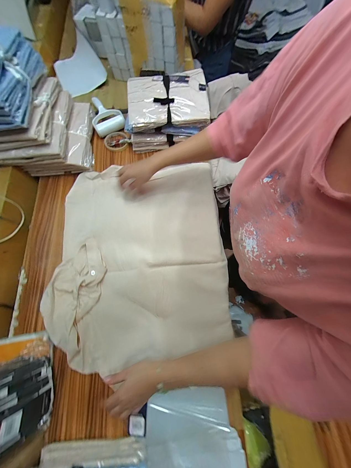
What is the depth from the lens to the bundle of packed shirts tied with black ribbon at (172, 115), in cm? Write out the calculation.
Edges: (127, 110), (210, 110)
Real size across the line of sight ≈ 28.6 cm
Size in the image = 210 - 127 = 83 px
Focal length ≈ 160 px
Depth = focal length * real size / size in the image = 160 * 28.6 / 83 = 55.1 cm
